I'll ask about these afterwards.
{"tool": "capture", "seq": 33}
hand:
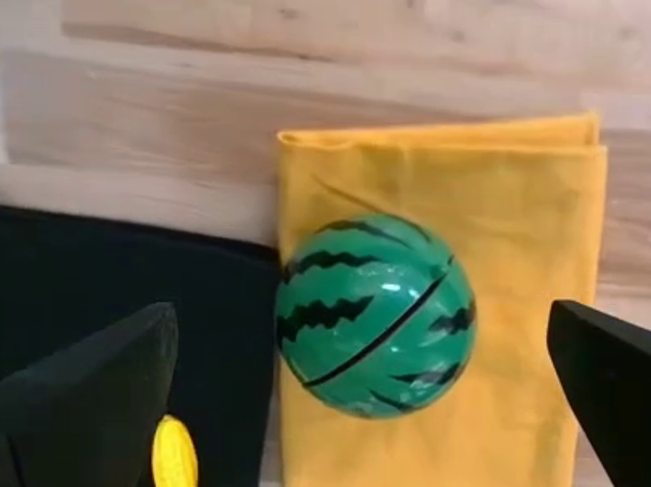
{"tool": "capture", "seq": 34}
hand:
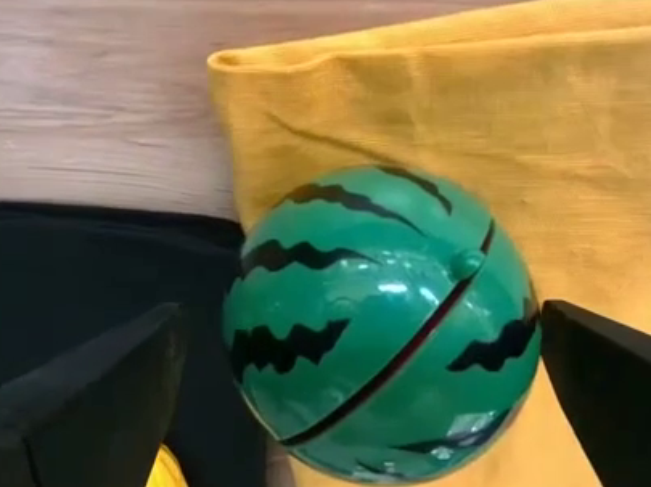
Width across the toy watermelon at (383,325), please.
2 inches
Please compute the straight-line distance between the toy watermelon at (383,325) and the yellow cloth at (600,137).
3 inches
